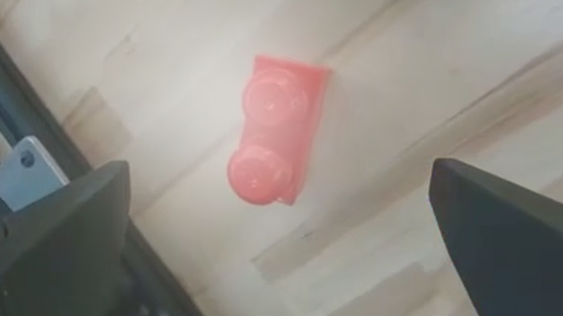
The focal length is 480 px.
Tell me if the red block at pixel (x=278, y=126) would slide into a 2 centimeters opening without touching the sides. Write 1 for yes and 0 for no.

0

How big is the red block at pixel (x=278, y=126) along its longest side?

6.3 centimeters

